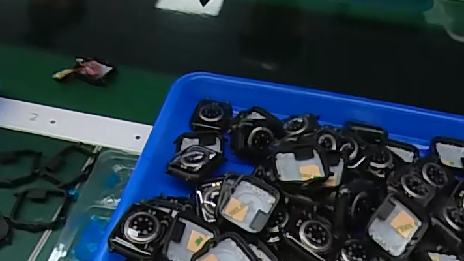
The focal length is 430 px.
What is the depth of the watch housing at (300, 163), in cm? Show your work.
Edges: (273, 163), (327, 164)
Real span ≈ 4.3 cm
Span in the image = √((327 − 273)² + (164 − 163)²) = 54 px
Depth = focal length × real span ÷ span in the image = 430 × 4.3 ÷ 54 = 34.2 cm
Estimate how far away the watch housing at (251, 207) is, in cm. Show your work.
Edges: (220, 189), (276, 205)
Real span ≈ 4.4 cm
Span in the image = √((276 − 220)² + (205 − 189)²) = 58 px
Depth = focal length × real span ÷ span in the image = 430 × 4.4 ÷ 58 = 32.6 cm
